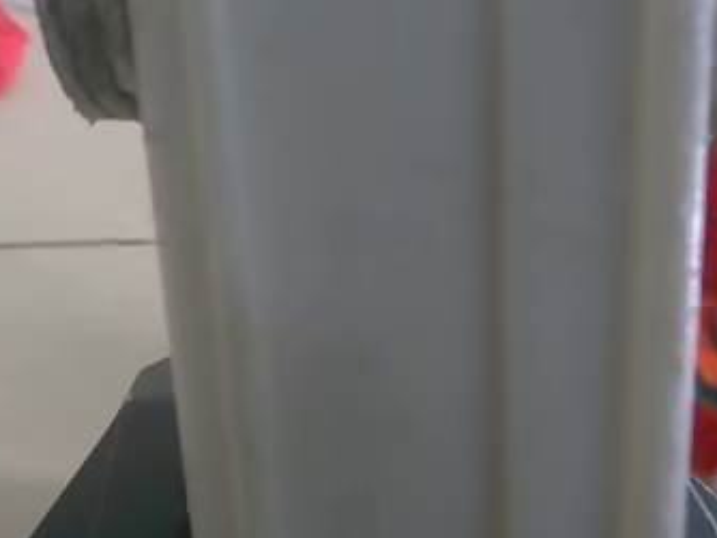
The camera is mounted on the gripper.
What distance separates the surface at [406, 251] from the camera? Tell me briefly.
It's about 57 millimeters away.
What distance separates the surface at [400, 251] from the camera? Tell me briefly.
It's about 57 millimeters away.
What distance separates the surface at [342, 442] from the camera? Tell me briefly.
It's about 57 millimeters away.
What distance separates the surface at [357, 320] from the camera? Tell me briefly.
It's about 57 millimeters away.
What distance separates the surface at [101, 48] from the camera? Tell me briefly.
It's about 60 millimeters away.
